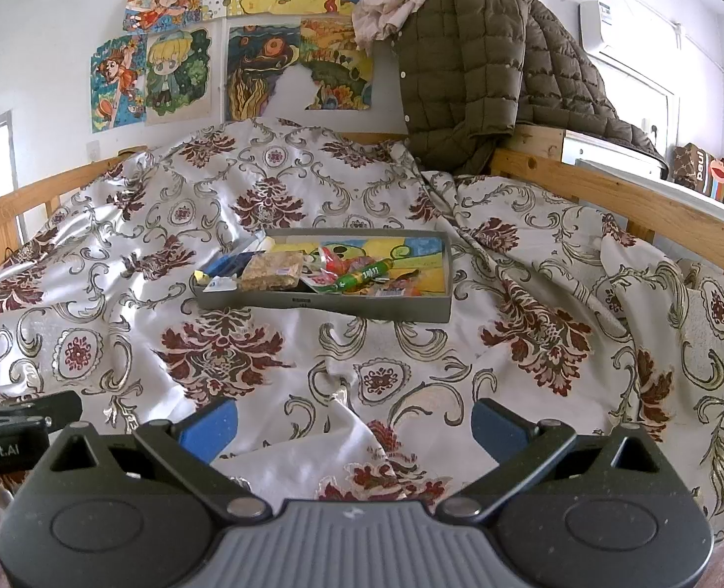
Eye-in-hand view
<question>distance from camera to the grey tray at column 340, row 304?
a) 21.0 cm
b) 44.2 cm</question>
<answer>b</answer>
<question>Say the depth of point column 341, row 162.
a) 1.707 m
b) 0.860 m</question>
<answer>b</answer>
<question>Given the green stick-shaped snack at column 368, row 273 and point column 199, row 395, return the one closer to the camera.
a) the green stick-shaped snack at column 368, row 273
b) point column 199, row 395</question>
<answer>b</answer>
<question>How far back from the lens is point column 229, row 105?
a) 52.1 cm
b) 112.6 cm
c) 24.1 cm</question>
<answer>b</answer>
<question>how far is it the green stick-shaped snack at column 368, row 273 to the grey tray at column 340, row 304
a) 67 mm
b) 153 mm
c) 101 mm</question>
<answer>a</answer>
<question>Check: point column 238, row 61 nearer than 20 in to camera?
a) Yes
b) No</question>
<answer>b</answer>
